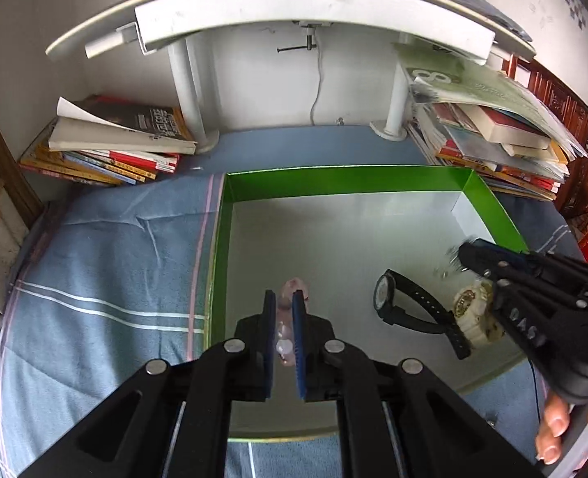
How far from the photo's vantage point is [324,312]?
0.210m

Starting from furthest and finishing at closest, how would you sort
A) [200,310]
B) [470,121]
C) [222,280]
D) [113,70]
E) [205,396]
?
[113,70] → [470,121] → [200,310] → [222,280] → [205,396]

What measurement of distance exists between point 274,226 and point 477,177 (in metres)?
0.236

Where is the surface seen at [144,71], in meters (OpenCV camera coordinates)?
(-0.252, -0.287, 0.304)

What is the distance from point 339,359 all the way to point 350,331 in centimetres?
13.6

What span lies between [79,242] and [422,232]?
1.431ft

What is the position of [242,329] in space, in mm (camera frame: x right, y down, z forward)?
(-19, 34, 90)

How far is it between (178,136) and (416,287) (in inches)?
13.81

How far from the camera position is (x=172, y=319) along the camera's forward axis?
202mm

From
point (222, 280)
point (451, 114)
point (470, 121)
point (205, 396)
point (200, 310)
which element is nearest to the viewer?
point (205, 396)

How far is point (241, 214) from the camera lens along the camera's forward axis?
240 millimetres

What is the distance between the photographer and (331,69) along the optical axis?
0.365 meters

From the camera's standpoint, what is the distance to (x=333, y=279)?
0.750ft

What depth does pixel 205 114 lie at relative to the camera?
40.0 centimetres

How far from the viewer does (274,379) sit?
17.3 cm

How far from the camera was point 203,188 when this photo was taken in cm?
30.1

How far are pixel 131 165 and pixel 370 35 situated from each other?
438mm

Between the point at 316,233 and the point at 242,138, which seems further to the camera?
the point at 242,138

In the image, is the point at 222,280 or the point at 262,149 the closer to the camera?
the point at 222,280

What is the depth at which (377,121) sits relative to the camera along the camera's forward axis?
17.18 inches

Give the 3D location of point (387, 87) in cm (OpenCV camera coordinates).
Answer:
(18.0, -28.5, 39.4)

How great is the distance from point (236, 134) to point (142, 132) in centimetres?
17.6

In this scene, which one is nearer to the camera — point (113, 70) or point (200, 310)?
point (200, 310)
